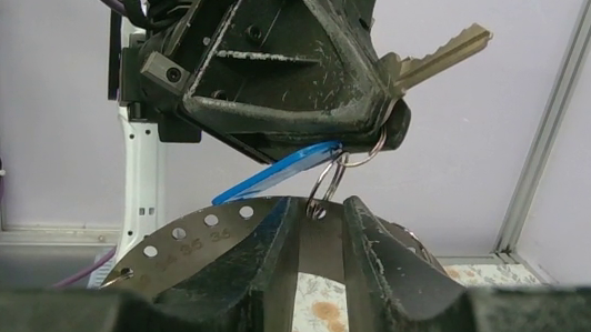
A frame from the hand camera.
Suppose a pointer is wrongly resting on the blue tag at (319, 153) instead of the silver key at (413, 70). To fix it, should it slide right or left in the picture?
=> right
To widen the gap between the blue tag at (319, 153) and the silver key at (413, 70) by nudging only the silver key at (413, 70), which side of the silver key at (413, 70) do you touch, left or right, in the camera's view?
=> left
